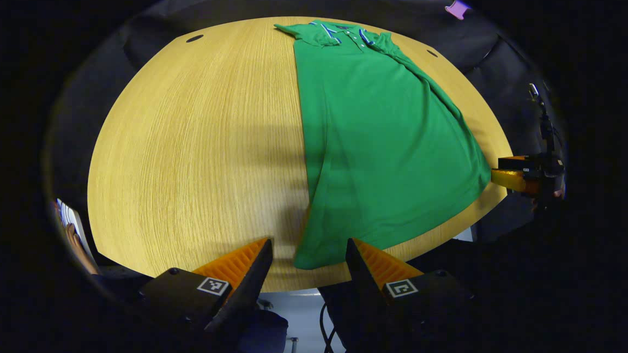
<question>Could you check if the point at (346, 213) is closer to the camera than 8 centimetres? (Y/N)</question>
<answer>N</answer>
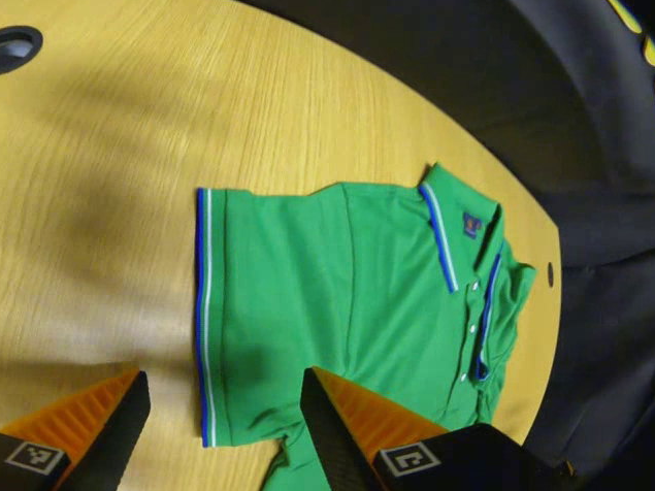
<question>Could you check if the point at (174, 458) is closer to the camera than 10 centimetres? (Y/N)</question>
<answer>N</answer>
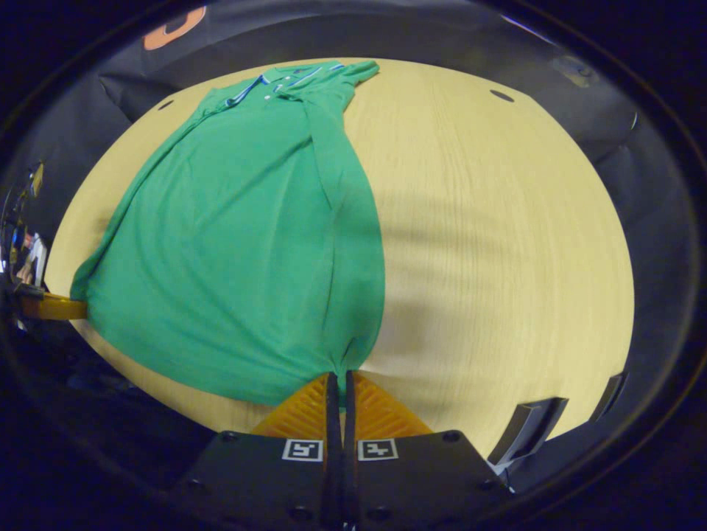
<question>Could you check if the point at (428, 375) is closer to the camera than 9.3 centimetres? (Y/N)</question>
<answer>N</answer>
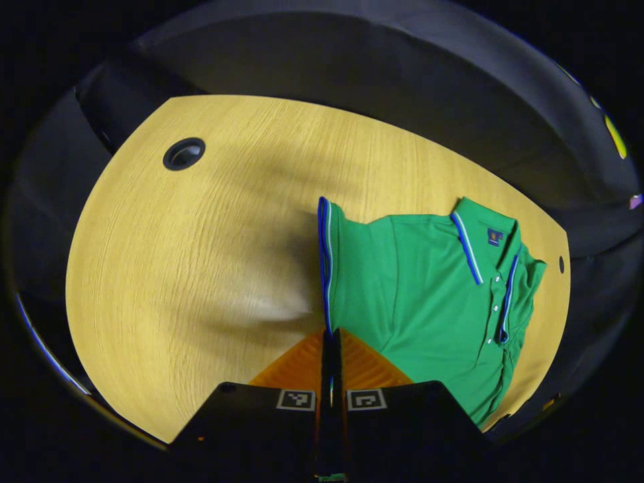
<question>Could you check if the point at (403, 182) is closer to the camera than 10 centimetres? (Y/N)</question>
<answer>N</answer>
